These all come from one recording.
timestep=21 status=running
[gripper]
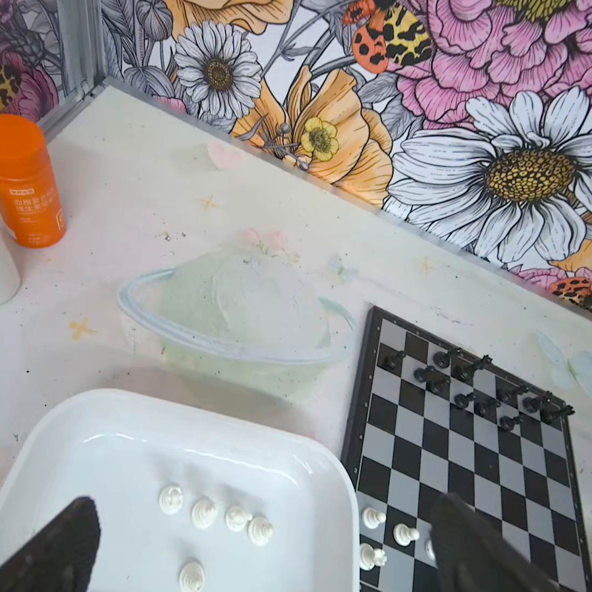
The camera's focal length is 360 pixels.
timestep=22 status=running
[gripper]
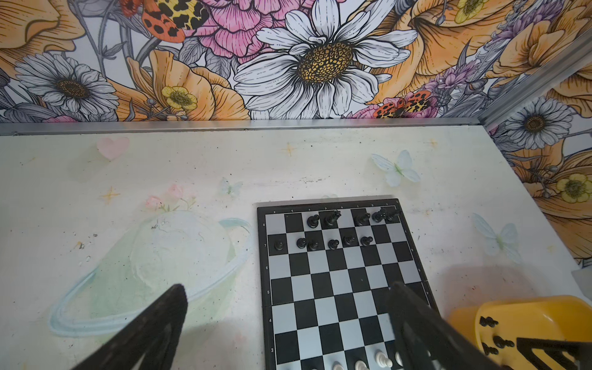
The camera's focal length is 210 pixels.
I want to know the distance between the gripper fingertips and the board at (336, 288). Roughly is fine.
0.27 m
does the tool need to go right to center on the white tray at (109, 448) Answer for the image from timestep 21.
no
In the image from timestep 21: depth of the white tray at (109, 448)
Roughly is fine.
0.31 m
